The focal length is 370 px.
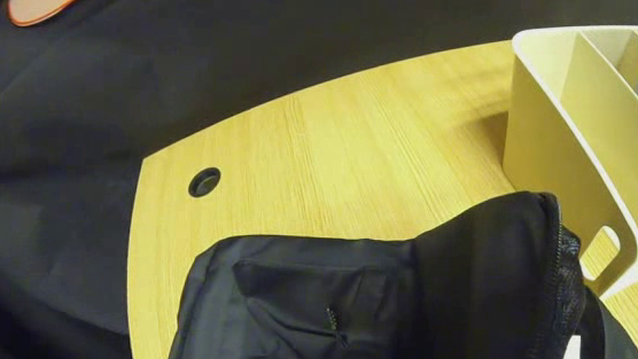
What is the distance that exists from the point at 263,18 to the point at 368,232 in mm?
332

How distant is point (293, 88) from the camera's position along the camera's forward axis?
55.1 cm

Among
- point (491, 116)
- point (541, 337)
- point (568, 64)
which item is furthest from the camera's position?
point (491, 116)

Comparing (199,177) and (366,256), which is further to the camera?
(199,177)

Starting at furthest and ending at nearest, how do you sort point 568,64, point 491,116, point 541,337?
point 491,116 → point 568,64 → point 541,337

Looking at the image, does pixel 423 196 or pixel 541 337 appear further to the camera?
pixel 423 196

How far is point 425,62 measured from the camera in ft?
1.724

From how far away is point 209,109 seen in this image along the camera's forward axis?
54.0 centimetres

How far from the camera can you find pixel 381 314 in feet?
0.919

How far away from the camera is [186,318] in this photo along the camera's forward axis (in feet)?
0.999

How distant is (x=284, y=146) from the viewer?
489mm

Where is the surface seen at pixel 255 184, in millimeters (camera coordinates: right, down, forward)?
(-81, 4, 462)

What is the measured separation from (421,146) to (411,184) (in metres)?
0.062

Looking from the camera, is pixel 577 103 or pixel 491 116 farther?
pixel 491 116

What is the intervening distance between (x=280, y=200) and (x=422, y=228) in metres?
0.172

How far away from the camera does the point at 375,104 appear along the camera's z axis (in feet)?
1.611

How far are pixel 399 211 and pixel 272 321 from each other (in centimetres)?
18.1

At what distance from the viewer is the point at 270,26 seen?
0.449 metres

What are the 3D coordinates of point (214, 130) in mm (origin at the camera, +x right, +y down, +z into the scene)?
(-169, -89, 559)

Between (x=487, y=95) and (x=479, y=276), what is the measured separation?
0.407 meters

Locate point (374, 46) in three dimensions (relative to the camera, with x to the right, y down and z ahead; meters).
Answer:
(0.065, -0.222, 0.509)

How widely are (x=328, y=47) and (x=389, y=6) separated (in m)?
0.104

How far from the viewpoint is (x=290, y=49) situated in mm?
490
